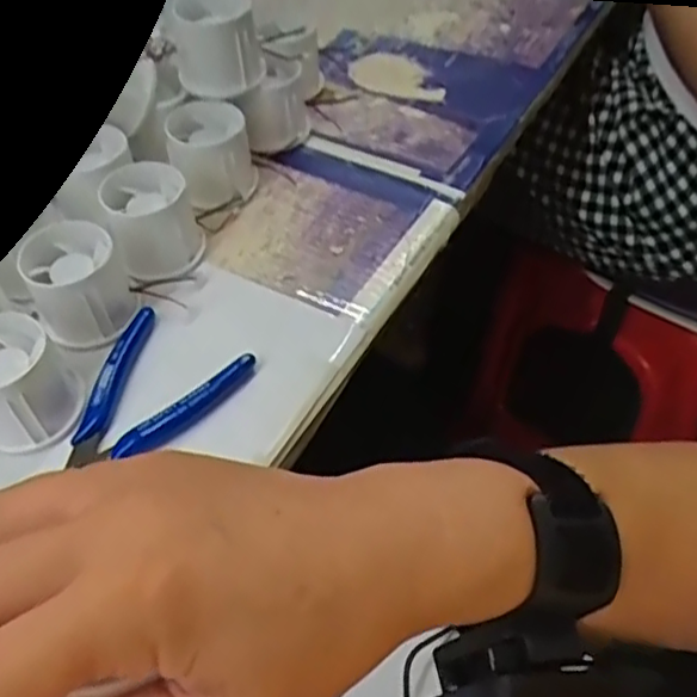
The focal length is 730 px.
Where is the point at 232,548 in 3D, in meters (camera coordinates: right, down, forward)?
(-0.027, 0.047, 0.171)

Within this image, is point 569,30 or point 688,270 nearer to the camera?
point 569,30

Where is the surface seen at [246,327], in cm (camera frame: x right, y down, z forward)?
(-5.9, -1.2, 42.1)

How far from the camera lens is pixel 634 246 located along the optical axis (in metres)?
0.71

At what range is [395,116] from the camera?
1.801 ft

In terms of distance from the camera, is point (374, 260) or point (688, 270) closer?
point (374, 260)

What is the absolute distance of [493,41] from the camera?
2.058 feet

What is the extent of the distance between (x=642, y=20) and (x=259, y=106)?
423 millimetres

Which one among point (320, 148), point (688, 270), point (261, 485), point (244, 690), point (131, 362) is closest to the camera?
point (244, 690)

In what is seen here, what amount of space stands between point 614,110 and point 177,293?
0.47 m

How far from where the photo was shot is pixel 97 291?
15.75 inches

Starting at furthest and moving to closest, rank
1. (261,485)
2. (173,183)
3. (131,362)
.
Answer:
(173,183) → (131,362) → (261,485)

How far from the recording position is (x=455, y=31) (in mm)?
635

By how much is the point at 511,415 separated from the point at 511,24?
1.901 ft

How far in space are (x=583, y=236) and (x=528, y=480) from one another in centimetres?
58.1

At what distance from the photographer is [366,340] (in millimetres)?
419

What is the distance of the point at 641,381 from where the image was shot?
2.942 feet

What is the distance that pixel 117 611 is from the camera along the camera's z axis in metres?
0.16

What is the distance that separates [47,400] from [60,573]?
22.6cm

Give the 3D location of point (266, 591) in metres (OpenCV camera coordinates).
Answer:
(-0.019, 0.056, 0.168)

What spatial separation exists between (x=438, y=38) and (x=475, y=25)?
45mm

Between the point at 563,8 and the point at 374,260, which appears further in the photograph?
the point at 563,8

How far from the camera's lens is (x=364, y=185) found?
1.654 ft
